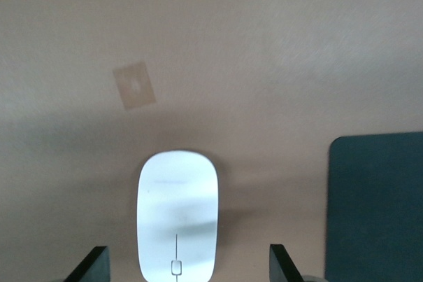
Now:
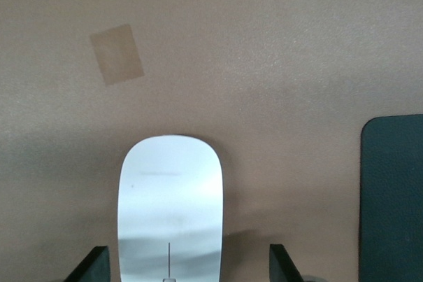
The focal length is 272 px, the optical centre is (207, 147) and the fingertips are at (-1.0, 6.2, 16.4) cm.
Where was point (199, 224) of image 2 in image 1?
[200, 220]
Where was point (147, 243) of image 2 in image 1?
[160, 234]
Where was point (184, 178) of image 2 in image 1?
[189, 185]
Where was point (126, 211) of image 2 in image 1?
[143, 210]
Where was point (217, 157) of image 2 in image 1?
[214, 168]
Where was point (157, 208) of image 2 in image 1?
[167, 208]
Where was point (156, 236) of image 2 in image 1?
[166, 229]
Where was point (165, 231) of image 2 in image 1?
[173, 225]
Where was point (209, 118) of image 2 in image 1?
[208, 138]
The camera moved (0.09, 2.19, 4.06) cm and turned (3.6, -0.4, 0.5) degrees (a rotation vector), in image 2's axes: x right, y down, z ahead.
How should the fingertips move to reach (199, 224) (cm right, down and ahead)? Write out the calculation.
Same point in image 1: (200, 220)
Lens distortion: small
With the camera's turn undone = (200, 220) rotated by (-3.6, 0.4, -0.5) degrees = (203, 239)
Shift in y = 239 - 224 = 15 px
Pixels from centre = 239 - 147 = 92 px
Depth = (focal length · move down - pixels from centre · move ahead) / shift = (272 · 2.19 - 92 · 4.06) / 15 = (595.68 - 373.52) / 15 = 222.16 / 15 = 14.8 cm
Right of the camera = (x - centre x) · depth / focal length = (199 - 207) · 14.8 / 272 = -0.4 cm
Down from the camera = (y - centre y) · depth / focal length = (224 - 147) · 14.8 / 272 = 4.2 cm
Offset = (right, down, depth) - fingertips = (-0.4, 4.2, 14.8) - (-1.0, 6.2, 16.4) = (0.6, -2.0, -1.6) cm
If I closed now, would that point be between the fingertips? no
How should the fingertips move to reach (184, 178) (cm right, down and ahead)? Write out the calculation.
Same point in image 1: (189, 185)
Lens distortion: small
With the camera's turn undone = (189, 185) rotated by (-3.6, 0.4, -0.5) degrees = (191, 203)
Shift in y = 203 - 178 = 25 px
Pixels from centre = 203 - 147 = 56 px
Depth = (focal length · move down - pixels from centre · move ahead) / shift = (272 · 2.19 - 56 · 4.06) / 25 = (595.68 - 227.36) / 25 = 368.32 / 25 = 14.7 cm
Right of the camera = (x - centre x) · depth / focal length = (184 - 207) · 14.7 / 272 = -1.2 cm
Down from the camera = (y - centre y) · depth / focal length = (178 - 147) · 14.7 / 272 = 1.7 cm
Offset = (right, down, depth) - fingertips = (-1.2, 1.7, 14.7) - (-1.0, 6.2, 16.4) = (-0.2, -4.5, -1.7) cm
If I closed now, would that point be between the fingertips? no
